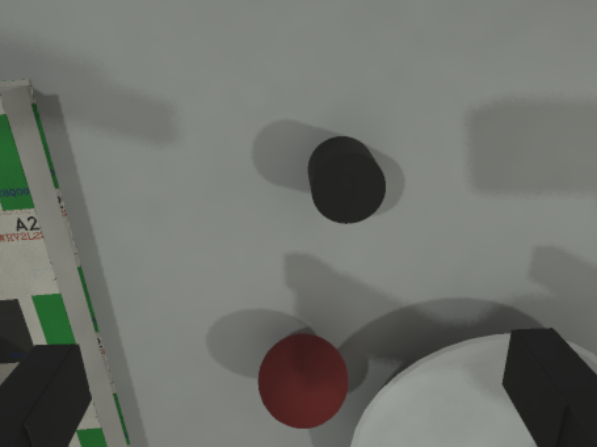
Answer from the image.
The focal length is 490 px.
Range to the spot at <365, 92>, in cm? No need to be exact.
Approx. 20 centimetres.
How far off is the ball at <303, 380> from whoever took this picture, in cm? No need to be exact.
Approx. 21 centimetres.
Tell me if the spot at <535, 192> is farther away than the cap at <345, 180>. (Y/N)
Y.
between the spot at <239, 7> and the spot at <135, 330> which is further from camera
The spot at <135, 330>.
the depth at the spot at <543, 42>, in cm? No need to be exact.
Approx. 20 centimetres.
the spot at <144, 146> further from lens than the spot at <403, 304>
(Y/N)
N.
